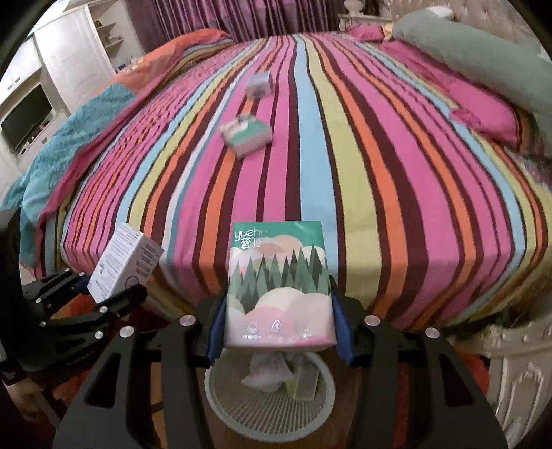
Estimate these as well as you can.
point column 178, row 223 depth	21.8 centimeters.
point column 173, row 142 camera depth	32.1 centimeters.
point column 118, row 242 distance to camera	14.9 centimeters.
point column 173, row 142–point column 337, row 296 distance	36.3 centimeters.
